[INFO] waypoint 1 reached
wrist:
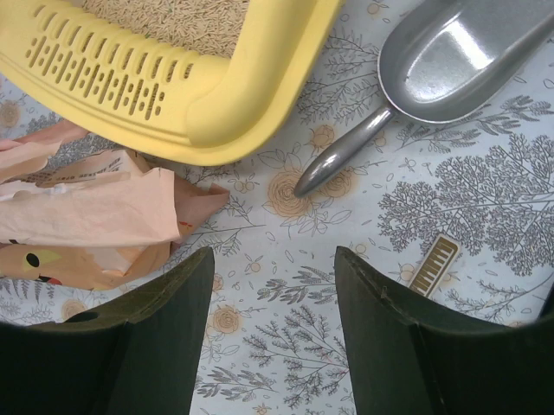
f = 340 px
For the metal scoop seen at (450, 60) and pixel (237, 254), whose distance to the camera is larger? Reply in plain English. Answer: Between the metal scoop seen at (450, 60) and pixel (237, 254), the greater distance from the camera belongs to pixel (237, 254).
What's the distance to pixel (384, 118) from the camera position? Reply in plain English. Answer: Judging by eye, pixel (384, 118) is 24.3 cm from the camera.
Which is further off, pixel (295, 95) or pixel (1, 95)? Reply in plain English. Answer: Of pixel (295, 95) and pixel (1, 95), the camera is farther from pixel (1, 95).
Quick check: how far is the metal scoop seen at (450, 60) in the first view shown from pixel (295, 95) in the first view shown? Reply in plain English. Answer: A straight line from the metal scoop seen at (450, 60) in the first view shown to pixel (295, 95) in the first view shown would be 13.7 cm long.
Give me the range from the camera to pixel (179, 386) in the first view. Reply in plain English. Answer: The distance from the camera to pixel (179, 386) in the first view comes out to 9.8 cm.
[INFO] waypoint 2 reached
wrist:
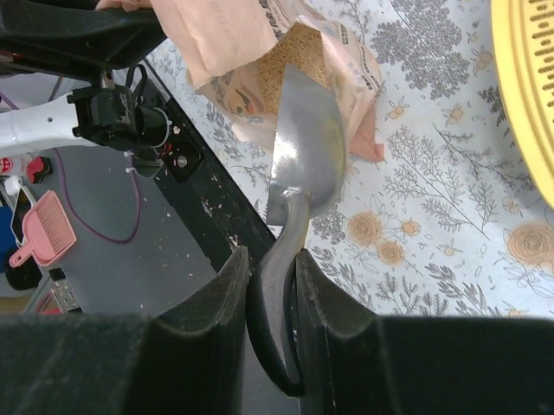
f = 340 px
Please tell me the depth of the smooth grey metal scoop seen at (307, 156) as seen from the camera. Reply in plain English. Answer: Seen from the camera, the smooth grey metal scoop seen at (307, 156) lies at a depth of 16.7 cm.
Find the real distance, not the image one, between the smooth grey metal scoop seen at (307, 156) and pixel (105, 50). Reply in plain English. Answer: The 3D distance between the smooth grey metal scoop seen at (307, 156) and pixel (105, 50) comes to 18.8 cm.
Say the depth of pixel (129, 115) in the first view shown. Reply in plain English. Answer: From where the picture was taken, pixel (129, 115) in the first view shown is about 23.0 cm away.
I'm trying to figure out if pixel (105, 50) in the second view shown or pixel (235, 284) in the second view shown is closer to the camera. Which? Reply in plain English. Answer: Of pixel (105, 50) in the second view shown and pixel (235, 284) in the second view shown, the lower depth value goes to pixel (235, 284) in the second view shown.
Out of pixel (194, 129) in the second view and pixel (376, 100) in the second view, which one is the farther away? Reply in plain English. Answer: Given pixel (194, 129) in the second view and pixel (376, 100) in the second view, the farther one from the lens is pixel (194, 129) in the second view.
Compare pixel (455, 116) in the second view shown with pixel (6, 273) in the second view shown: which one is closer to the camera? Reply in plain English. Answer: Between pixel (6, 273) in the second view shown and pixel (455, 116) in the second view shown, the nearer to the camera turns out to be pixel (455, 116) in the second view shown.
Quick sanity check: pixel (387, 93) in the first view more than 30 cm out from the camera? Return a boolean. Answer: False
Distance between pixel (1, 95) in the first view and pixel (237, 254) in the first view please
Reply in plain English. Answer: Pixel (1, 95) in the first view and pixel (237, 254) in the first view are 32.5 cm apart.
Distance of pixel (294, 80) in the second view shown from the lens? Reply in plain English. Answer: The distance from the camera to pixel (294, 80) in the second view shown comes out to 18.0 cm.
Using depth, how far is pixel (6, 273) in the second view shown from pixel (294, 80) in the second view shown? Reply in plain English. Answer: From pixel (6, 273) in the second view shown to pixel (294, 80) in the second view shown it is 97.6 cm.
